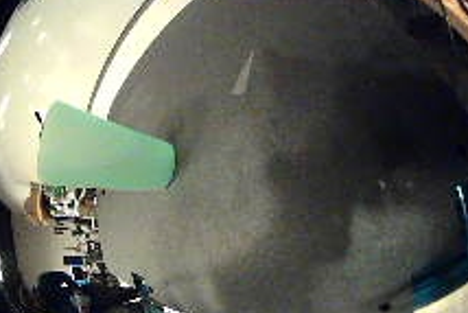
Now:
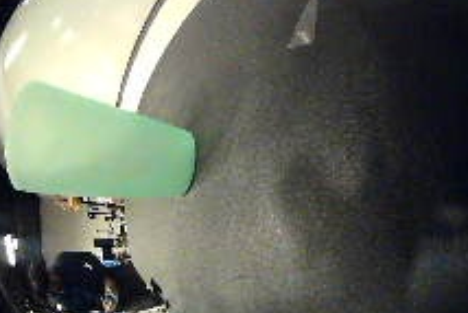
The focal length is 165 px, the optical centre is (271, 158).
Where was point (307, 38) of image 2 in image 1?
[241, 84]
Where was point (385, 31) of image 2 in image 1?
[282, 81]
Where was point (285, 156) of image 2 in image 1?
[228, 153]
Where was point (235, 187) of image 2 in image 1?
[201, 174]
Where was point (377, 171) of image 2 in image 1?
[267, 157]
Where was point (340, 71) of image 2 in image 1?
[255, 107]
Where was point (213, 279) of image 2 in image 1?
[190, 240]
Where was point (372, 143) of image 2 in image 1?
[266, 144]
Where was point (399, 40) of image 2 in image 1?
[287, 87]
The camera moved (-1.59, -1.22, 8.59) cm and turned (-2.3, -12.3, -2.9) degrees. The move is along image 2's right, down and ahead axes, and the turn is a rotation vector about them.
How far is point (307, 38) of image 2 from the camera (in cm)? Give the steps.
Same point in image 1: (241, 84)
Lens distortion: too large to triangulate
Estimated depth ≈ 9.7 cm
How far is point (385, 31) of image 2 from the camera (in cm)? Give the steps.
Same point in image 1: (282, 81)
Lens distortion: too large to triangulate
Estimated depth ≈ 6.5 cm
